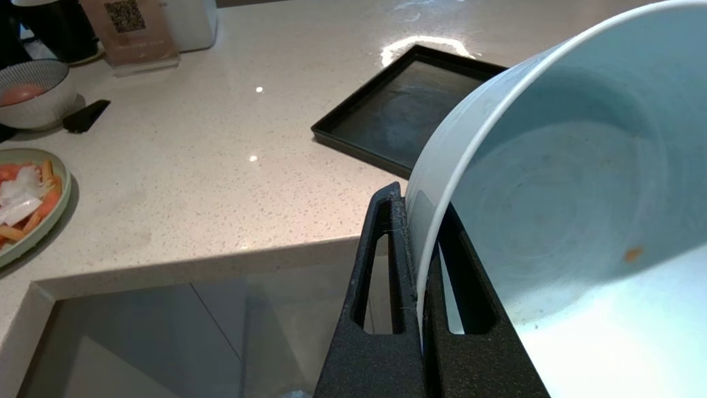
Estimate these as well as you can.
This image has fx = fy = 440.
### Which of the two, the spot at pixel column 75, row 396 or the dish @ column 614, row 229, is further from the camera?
The spot at pixel column 75, row 396

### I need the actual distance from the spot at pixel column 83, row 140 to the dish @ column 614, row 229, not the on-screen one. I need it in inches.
24.3 in

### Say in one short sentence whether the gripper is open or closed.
The gripper is closed on the rim of a large, pale container.

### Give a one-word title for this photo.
Grasping

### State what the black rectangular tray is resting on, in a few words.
on the speckled pale countertop

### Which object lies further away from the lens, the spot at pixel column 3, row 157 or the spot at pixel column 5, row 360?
The spot at pixel column 3, row 157

